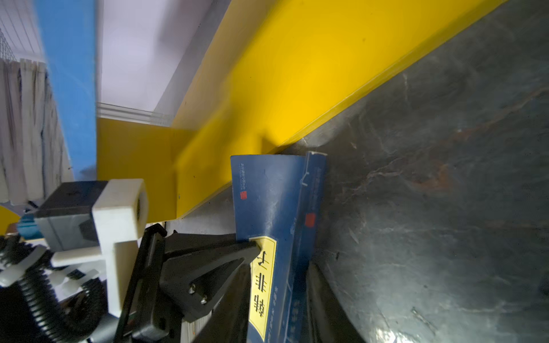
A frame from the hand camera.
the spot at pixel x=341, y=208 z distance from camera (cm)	14
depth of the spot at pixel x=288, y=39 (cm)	16
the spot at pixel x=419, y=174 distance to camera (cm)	11
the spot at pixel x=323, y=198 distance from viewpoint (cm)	15
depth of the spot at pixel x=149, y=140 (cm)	39
